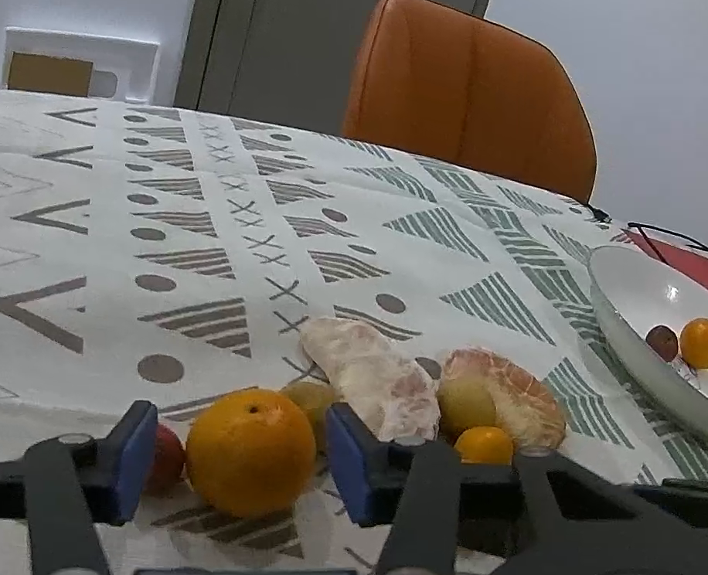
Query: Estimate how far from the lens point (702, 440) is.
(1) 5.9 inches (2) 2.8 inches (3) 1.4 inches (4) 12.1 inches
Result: 4
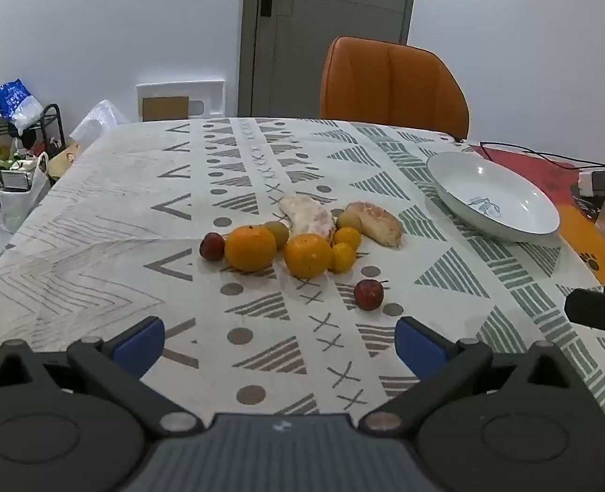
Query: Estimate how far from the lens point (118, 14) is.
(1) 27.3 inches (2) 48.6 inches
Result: 2
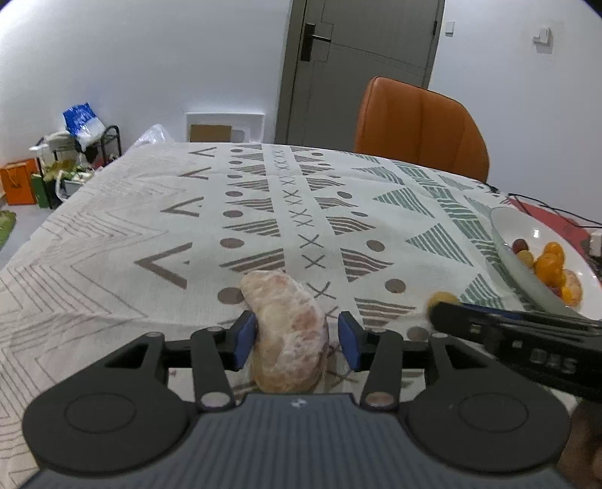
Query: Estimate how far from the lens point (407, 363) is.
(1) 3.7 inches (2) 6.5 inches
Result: 1
